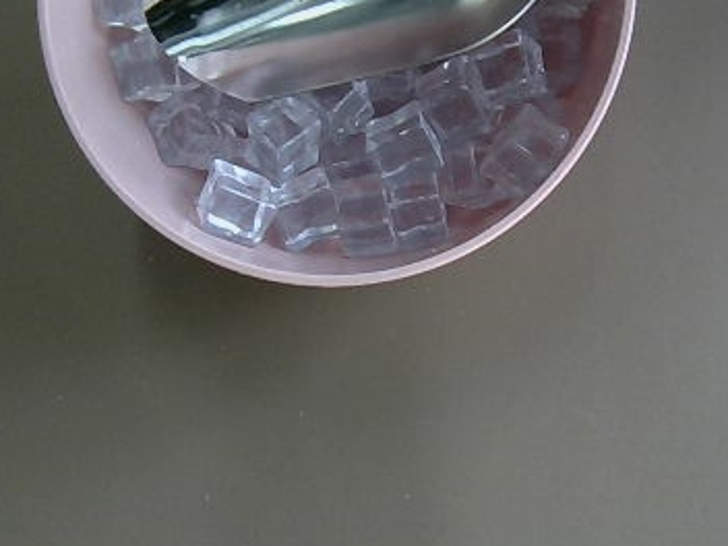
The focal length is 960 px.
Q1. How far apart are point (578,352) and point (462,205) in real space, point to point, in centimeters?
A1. That's roughly 9.1 cm.

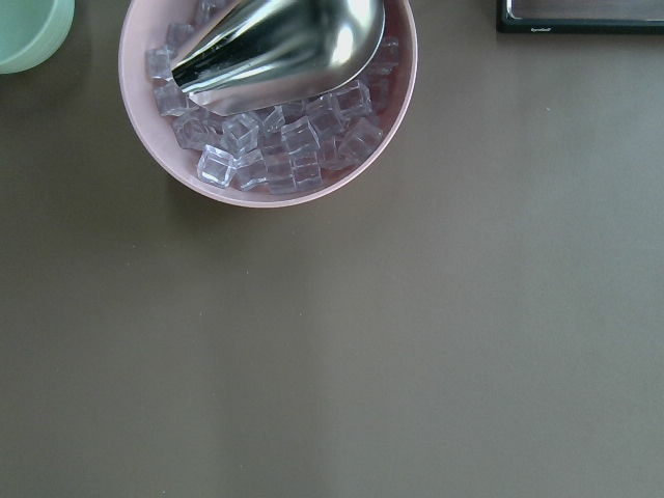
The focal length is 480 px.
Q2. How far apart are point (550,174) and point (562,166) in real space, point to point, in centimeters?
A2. That's roughly 1.2 cm.

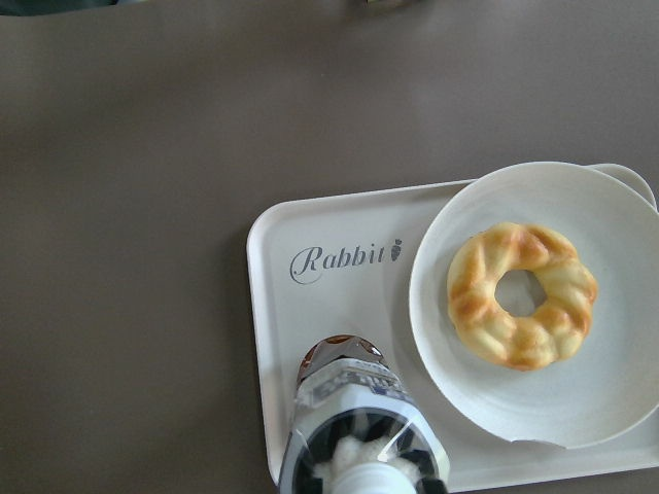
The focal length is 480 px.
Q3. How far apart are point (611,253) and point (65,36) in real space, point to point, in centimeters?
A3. That's roughly 46.5 cm.

